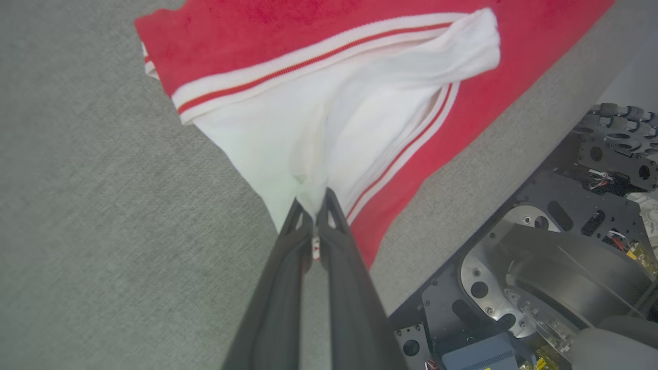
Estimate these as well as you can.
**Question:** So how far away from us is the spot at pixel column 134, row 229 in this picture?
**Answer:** around 15.1 cm

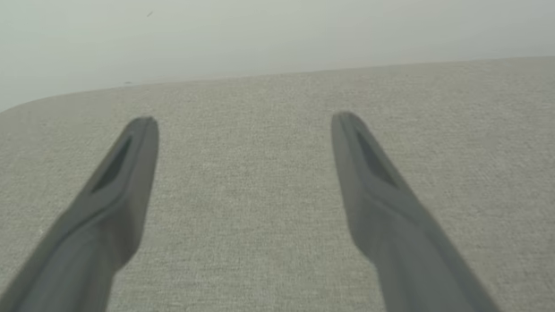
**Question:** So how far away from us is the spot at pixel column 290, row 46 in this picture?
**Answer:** around 67.5 cm

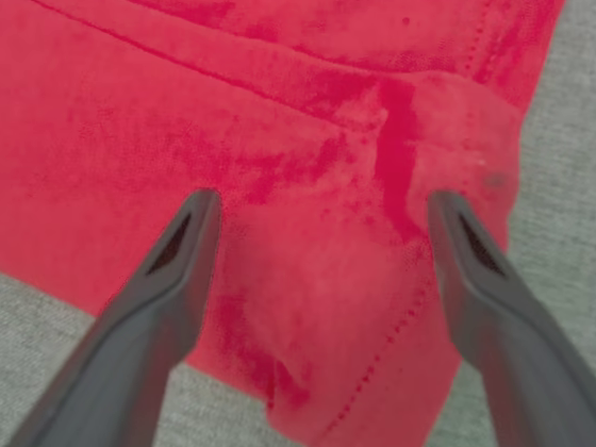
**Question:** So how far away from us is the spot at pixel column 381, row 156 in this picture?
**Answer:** around 12.5 cm

